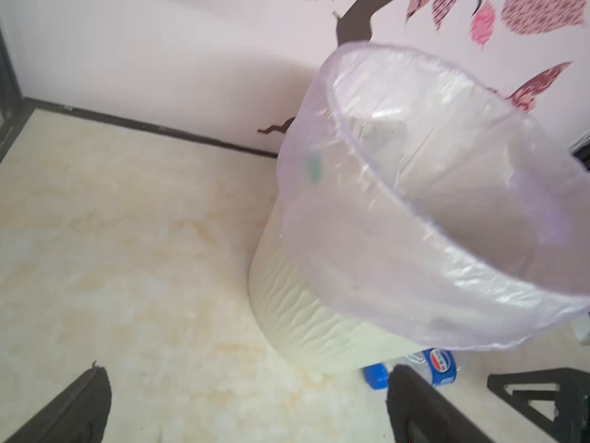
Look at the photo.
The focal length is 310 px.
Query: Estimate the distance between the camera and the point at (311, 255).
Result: About 257mm
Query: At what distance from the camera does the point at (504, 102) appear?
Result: About 362mm
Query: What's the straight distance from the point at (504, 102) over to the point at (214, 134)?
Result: About 472mm
